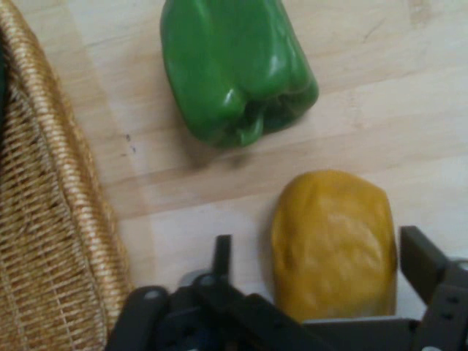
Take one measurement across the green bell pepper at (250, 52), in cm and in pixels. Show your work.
Actual span ~ 6.2 cm
Edges: (171, 87), (295, 34)
Apparent span = sqrt((295 - 171)**2 + (87 - 34)**2) = 135 px
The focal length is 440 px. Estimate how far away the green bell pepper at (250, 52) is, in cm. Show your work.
Distance from the camera = focal length * actual span / apparent span = 440 * 6.2 / 135 = 20.2 cm
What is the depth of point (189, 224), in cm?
25.8
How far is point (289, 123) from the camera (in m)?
0.249
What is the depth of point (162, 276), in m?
0.258
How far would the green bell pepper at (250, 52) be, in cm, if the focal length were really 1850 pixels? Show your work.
Distance from the camera = focal length * actual span / apparent span = 1850 * 6.2 / 135 = 85.0 cm
